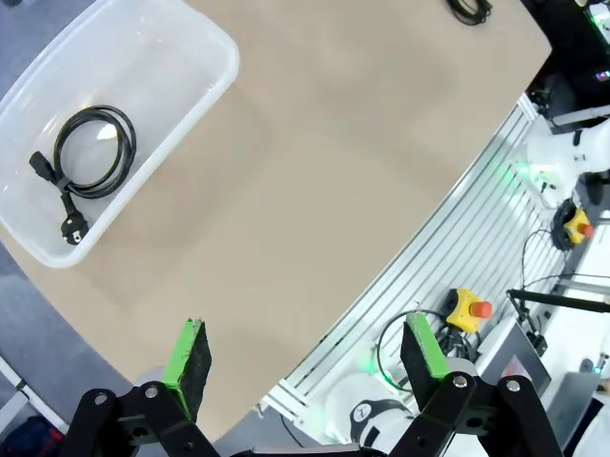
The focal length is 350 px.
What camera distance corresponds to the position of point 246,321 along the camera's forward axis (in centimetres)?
48.2

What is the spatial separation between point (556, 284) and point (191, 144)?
106.4 cm

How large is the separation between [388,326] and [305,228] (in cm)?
33.8

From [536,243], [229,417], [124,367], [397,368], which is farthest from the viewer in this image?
[536,243]

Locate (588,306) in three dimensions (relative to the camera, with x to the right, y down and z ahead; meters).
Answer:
(0.566, 0.154, 0.523)

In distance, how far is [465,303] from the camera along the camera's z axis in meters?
0.700

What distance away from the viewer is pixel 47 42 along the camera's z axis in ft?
3.645

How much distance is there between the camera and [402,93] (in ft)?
1.810

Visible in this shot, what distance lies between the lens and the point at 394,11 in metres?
0.550

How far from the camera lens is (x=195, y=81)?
1.475ft

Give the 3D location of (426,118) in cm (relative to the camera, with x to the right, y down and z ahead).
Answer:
(21.1, -19.2, 56.5)

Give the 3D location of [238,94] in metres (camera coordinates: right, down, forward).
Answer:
(-0.096, -0.194, 0.476)

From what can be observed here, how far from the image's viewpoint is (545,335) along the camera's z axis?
0.826 metres

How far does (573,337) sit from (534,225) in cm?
43.0

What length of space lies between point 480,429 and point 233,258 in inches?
16.47

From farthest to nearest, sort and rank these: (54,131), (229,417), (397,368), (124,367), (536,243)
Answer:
(536,243), (397,368), (229,417), (124,367), (54,131)

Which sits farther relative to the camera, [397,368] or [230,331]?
[397,368]

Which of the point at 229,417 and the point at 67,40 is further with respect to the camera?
the point at 229,417

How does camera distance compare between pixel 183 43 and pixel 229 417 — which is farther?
pixel 229 417

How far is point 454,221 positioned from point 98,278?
71.7 centimetres

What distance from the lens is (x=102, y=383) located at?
3.883 ft

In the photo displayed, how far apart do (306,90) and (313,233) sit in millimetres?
217

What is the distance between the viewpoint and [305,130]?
1.652 feet
